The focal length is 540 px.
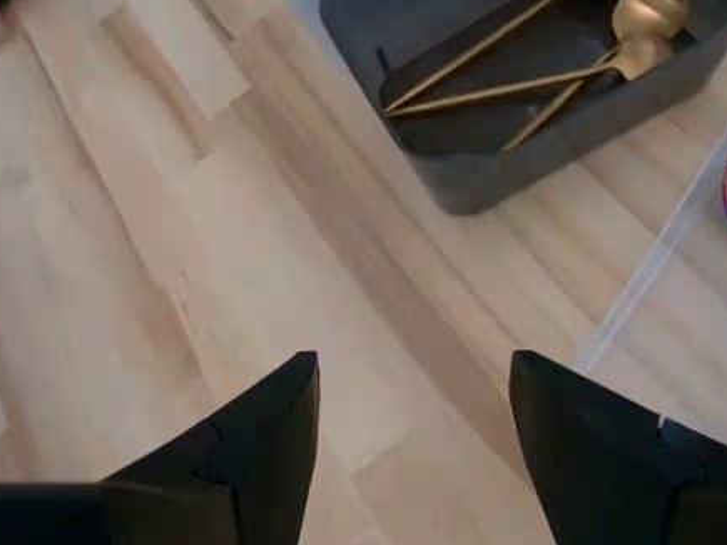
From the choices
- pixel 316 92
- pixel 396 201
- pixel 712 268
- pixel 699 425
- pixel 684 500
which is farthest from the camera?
pixel 316 92

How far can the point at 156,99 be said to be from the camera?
1.415 feet

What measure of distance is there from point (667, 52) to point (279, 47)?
264mm

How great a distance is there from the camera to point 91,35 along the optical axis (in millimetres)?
481

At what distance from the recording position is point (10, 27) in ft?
1.71

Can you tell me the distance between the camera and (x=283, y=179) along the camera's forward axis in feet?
1.22

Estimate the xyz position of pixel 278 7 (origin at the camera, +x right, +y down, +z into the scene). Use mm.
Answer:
(-67, -208, 427)

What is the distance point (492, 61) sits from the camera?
35.0 cm

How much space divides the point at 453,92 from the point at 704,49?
0.461 feet

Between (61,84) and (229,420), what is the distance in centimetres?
50.3

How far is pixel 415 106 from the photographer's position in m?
0.36

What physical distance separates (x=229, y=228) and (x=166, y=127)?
0.11m

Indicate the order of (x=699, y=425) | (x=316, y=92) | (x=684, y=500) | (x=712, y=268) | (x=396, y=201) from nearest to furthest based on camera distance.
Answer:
(x=684, y=500) → (x=699, y=425) → (x=712, y=268) → (x=396, y=201) → (x=316, y=92)

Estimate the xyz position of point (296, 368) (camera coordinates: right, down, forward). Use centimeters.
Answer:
(-1.2, 1.7, 9.4)

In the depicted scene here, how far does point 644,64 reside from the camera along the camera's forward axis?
1.016 feet

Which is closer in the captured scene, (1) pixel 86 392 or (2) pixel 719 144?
(2) pixel 719 144

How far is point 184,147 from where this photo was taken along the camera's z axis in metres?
0.41

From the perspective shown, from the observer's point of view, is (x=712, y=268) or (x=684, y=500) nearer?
(x=684, y=500)

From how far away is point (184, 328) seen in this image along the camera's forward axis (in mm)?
355

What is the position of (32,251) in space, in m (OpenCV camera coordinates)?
(-0.254, -0.016, 0.416)

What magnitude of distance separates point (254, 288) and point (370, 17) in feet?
0.59

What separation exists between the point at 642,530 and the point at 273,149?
0.35 meters

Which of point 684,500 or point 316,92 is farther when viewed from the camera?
point 316,92
